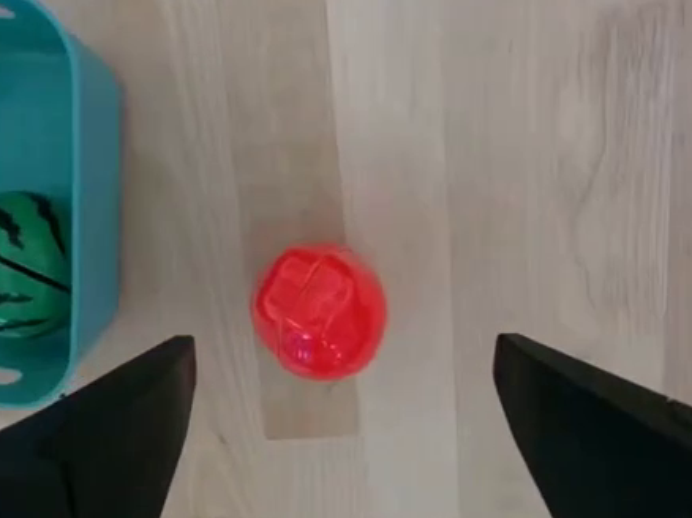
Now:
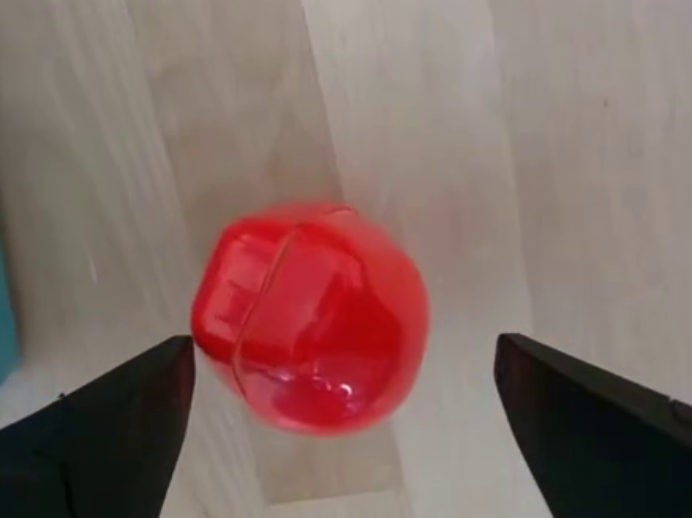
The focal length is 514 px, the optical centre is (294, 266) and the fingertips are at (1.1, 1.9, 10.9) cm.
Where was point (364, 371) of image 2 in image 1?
[349, 340]
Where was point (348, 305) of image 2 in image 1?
[345, 305]
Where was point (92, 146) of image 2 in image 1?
[189, 185]
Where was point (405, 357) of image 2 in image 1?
[373, 334]
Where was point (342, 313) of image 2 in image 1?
[341, 308]
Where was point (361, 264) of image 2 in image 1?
[354, 282]
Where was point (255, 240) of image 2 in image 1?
[297, 262]
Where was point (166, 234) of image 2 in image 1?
[228, 248]
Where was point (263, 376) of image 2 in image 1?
[293, 334]
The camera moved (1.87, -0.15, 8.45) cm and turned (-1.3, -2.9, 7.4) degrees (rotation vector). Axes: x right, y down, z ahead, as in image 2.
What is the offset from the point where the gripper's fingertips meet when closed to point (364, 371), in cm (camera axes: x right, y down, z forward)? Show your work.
Same point in image 1: (349, 340)
Lens distortion: small
Corrected for the turn = (349, 340) rotated by (1.3, 2.9, -7.4) degrees = (384, 319)
Disparity in y = 319 - 371 = -52 px
Pixels from centre = 319 - 266 = 53 px
Depth = (focal length * move down - pixels from centre * move ahead) / disparity = (514 * (-0.15) - 53 * 8.45) / (-52) = (-77.1 - 447.85) / (-52) = -524.95 / (-52) = 10.1 cm
Right of the camera = (x - centre x) * depth / focal length = (364 - 294) * 10.1 / 514 = 1.4 cm
Down from the camera = (y - centre y) * depth / focal length = (371 - 266) * 10.1 / 514 = 2.1 cm
Offset = (right, down, depth) - fingertips = (1.4, 2.1, 10.1) - (1.1, 1.9, 10.9) = (0.3, 0.2, -0.8) cm
Between the fingers? yes
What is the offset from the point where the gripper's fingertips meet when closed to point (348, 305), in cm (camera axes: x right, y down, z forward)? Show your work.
Same point in image 1: (345, 305)
Lens distortion: small
Corrected for the turn = (345, 305) rotated by (1.3, 2.9, -7.4) degrees = (375, 285)
Disparity in x = 375 - 348 = 27 px
Pixels from centre = 375 - 294 = 81 px
Depth = (focal length * move right - pixels from centre * move ahead) / disparity = (514 * 1.87 - 81 * 8.45) / 27 = (961.18 - 684.45) / 27 = 276.73 / 27 = 10.2 cm
Right of the camera = (x - centre x) * depth / focal length = (348 - 294) * 10.2 / 514 = 1.1 cm
Down from the camera = (y - centre y) * depth / focal length = (305 - 266) * 10.2 / 514 = 0.8 cm
Offset = (right, down, depth) - fingertips = (1.1, 0.8, 10.2) - (1.1, 1.9, 10.9) = (0.0, -1.1, -0.7) cm
Between the fingers? maybe
